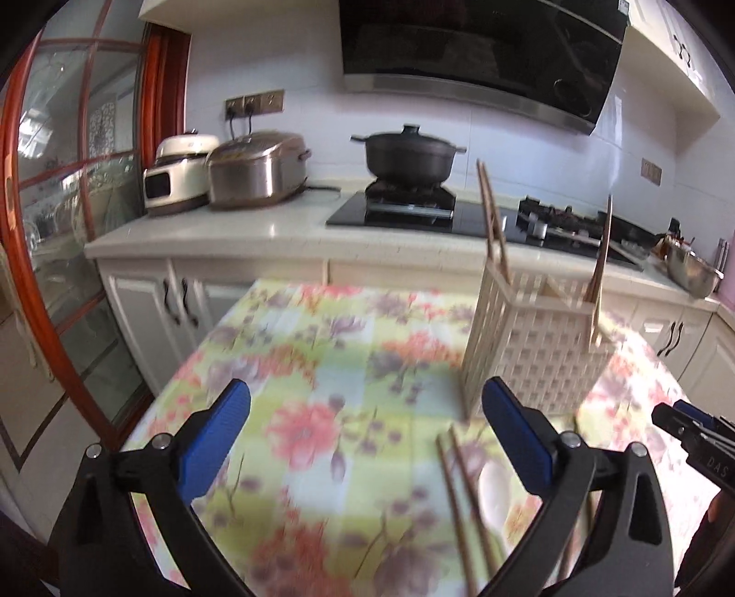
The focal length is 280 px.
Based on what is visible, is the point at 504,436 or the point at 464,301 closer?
the point at 504,436

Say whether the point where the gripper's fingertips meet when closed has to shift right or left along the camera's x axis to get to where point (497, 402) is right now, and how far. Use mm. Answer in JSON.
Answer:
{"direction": "right", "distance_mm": 49}

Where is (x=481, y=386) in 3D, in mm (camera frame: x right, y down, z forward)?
(106, 78, 239)

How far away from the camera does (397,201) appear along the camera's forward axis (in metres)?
0.64

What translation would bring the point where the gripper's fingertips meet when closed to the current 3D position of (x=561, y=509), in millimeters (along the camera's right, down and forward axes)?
(44, 12, -91)

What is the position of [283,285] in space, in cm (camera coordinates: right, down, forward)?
(-15.5, -3.1, 51.7)

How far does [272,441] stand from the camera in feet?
0.78

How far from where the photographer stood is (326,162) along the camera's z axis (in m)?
0.94

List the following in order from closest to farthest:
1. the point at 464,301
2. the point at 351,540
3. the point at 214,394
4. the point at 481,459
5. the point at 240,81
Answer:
1. the point at 351,540
2. the point at 481,459
3. the point at 214,394
4. the point at 464,301
5. the point at 240,81

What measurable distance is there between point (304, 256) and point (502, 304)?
35.6 cm

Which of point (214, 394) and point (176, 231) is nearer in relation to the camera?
point (214, 394)

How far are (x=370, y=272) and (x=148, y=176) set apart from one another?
77.2cm

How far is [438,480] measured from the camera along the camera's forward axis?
20.8cm

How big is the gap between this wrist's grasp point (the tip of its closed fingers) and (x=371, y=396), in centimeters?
18.0

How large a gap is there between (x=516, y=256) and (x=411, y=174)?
0.32 meters

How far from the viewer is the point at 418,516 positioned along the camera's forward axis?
17.8 cm

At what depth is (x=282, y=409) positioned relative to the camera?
0.898 feet

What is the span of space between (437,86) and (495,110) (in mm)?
250

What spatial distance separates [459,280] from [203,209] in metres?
0.77

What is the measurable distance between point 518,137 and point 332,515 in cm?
115.0

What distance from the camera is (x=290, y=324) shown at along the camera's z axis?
0.41m

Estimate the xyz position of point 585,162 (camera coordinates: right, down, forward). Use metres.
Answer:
(0.884, -0.564, 0.782)

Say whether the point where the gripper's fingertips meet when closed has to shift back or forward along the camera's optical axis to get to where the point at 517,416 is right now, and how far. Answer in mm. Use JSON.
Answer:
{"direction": "back", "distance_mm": 52}

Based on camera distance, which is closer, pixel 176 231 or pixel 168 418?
pixel 168 418

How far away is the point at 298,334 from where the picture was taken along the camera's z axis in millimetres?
391

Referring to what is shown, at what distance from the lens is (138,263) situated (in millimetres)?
549

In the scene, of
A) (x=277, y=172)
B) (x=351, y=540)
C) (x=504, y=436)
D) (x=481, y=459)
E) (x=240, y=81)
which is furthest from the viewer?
(x=240, y=81)
